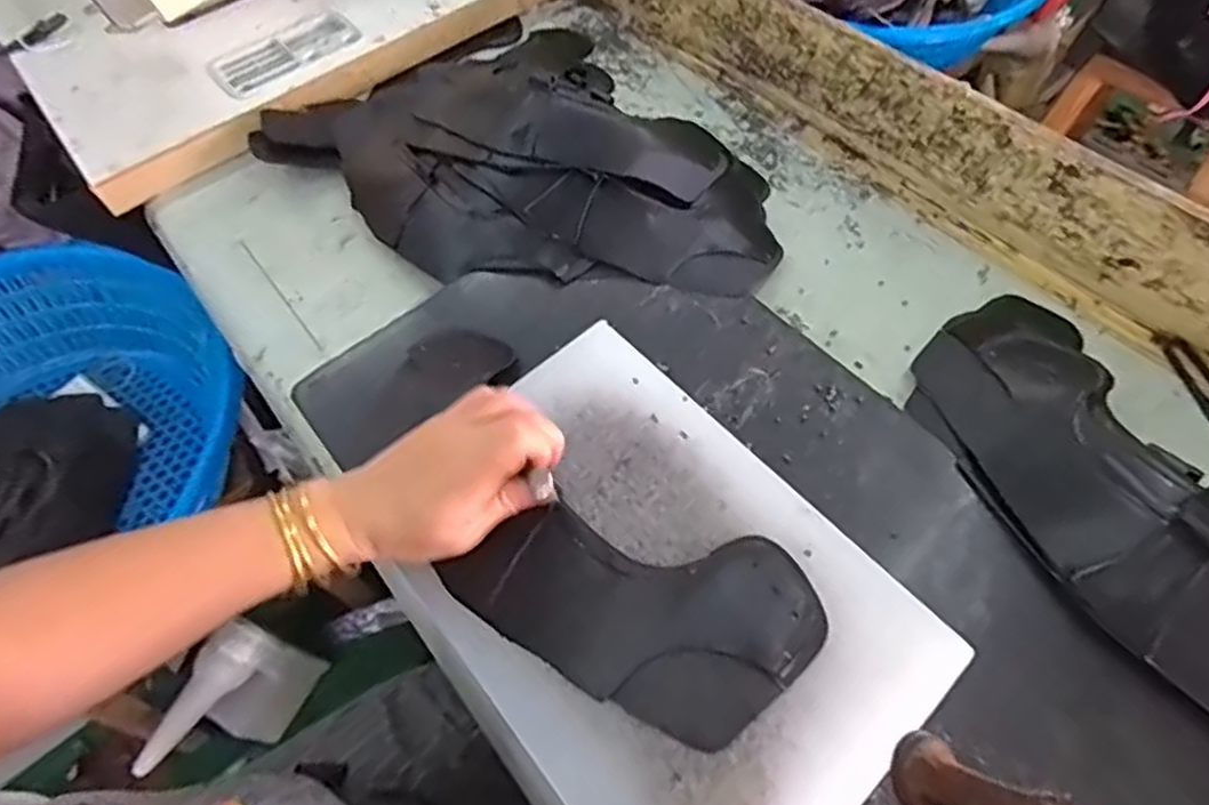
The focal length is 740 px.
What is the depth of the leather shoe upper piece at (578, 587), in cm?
43.8
